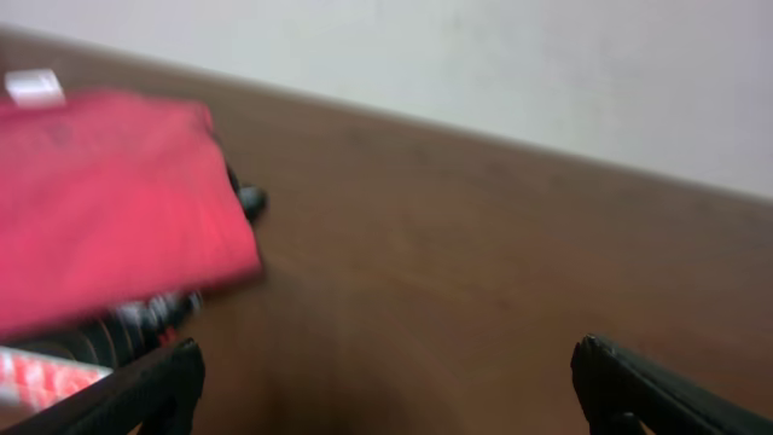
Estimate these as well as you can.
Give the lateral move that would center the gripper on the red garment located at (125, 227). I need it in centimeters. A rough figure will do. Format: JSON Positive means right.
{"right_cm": -15}
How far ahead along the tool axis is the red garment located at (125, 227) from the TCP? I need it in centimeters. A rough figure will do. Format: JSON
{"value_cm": 12}
